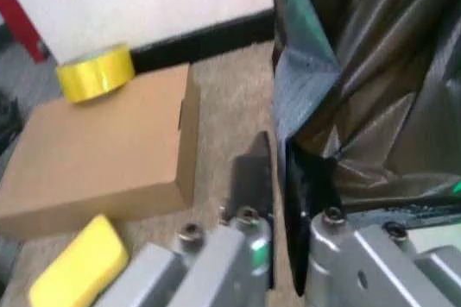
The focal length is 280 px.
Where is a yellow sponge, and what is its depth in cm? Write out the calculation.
Position in the image: (93, 259)
Opposite edges: (56, 259), (97, 295)
Size in pixels = √((97 - 56)² + (295 - 259)²) = 55 px
Physical size ≈ 6.8 cm
Depth = focal length · physical size / size in pixels = 280 · 6.8 / 55 = 34.6 cm
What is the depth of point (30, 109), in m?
0.612
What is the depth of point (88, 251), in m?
0.362
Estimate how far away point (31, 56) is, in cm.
71.1
